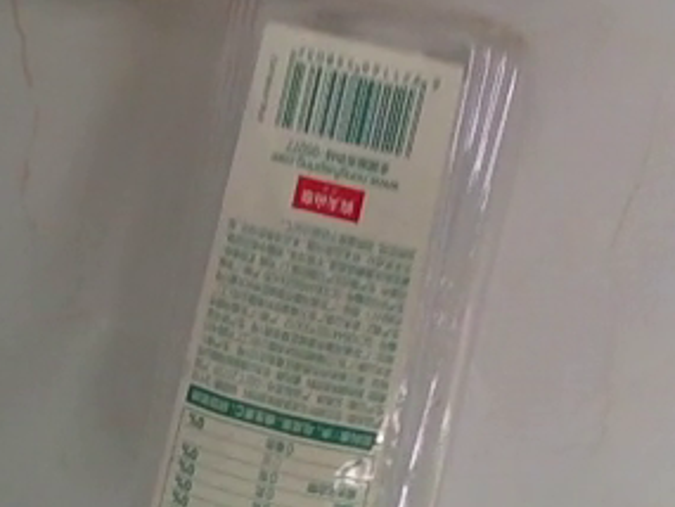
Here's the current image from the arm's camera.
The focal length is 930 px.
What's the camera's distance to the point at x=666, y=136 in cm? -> 21.7cm
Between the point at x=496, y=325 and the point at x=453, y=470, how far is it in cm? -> 3.8cm
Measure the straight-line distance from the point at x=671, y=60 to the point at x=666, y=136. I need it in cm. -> 1.8cm
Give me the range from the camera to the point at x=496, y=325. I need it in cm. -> 22.9cm
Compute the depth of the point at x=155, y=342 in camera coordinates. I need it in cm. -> 24.7cm
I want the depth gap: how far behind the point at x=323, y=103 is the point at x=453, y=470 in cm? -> 6.8cm
